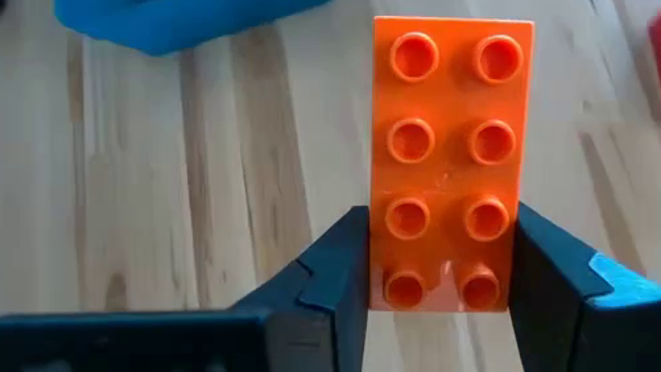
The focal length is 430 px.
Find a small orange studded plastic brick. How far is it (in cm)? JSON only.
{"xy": [451, 62], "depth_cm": 8.1}
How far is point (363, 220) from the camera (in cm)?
9.4
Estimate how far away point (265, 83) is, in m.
0.315
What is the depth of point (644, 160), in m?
0.256
